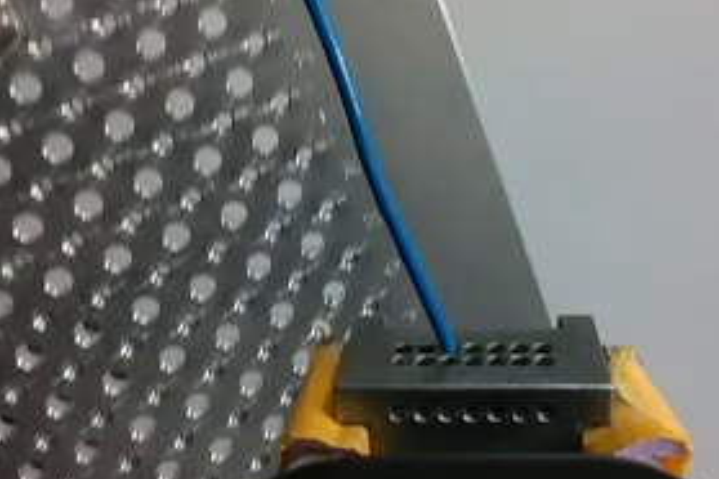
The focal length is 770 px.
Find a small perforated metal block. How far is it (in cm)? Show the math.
Location: (506, 395)
Opposite edges: (338, 385), (612, 385)
Size in the image = 612 − 338 = 274 px
True size ≈ 4.0 cm
Depth = focal length × true size ÷ size in the image = 770 × 4.0 ÷ 274 = 11.2 cm
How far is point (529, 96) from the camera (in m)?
0.28
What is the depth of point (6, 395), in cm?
26.2
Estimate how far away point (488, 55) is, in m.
0.28
